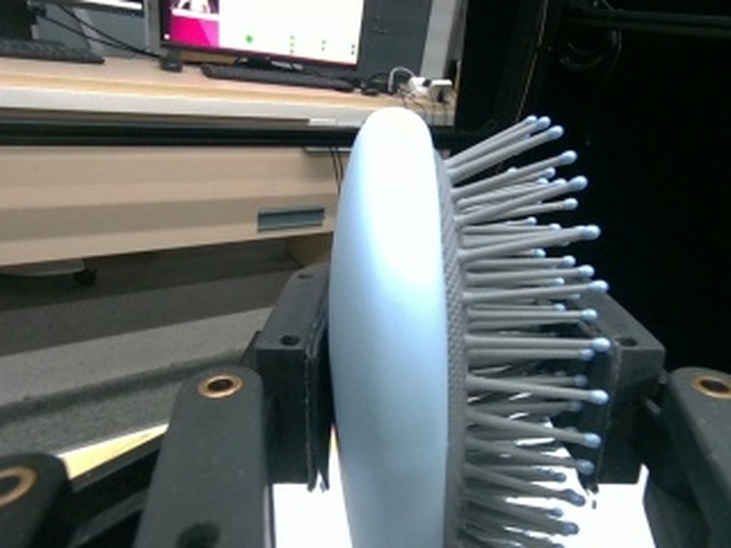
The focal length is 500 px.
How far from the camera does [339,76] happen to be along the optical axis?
1.625 metres

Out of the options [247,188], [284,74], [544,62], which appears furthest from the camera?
[284,74]

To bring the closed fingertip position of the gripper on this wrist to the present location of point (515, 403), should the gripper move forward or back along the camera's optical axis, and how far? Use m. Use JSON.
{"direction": "back", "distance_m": 0.030}

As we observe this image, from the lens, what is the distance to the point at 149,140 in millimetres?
887

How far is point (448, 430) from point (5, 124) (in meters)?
0.937

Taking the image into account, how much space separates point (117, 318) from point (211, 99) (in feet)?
2.630

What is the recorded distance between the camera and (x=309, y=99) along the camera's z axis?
134.0 centimetres

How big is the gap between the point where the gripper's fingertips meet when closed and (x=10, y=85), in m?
1.172

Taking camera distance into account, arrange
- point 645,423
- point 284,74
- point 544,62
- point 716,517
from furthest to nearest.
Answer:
1. point 284,74
2. point 544,62
3. point 645,423
4. point 716,517

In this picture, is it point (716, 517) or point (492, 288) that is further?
point (492, 288)

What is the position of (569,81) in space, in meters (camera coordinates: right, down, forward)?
(0.548, -0.517, 1.300)

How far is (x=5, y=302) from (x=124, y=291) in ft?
1.088

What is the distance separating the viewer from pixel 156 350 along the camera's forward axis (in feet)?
4.814

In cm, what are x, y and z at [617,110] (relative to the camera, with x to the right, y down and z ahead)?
(64.4, -41.7, 123.2)

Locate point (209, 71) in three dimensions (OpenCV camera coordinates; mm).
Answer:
(-431, -559, 1381)

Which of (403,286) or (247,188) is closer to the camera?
(403,286)

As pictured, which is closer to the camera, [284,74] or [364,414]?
[364,414]

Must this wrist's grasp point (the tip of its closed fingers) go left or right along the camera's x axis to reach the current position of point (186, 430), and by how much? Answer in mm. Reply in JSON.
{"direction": "left", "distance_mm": 37}

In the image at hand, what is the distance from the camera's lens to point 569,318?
8.4cm

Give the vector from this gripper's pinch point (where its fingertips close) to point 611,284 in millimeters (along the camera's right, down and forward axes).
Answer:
(652, 20, 1201)

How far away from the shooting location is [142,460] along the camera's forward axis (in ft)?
0.232

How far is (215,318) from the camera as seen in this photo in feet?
5.421

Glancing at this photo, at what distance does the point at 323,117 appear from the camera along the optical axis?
1.329 m

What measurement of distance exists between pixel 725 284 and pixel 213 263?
65.55 inches

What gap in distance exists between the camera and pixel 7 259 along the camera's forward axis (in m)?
1.167

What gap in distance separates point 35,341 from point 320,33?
125.5cm

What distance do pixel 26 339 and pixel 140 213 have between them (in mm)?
549
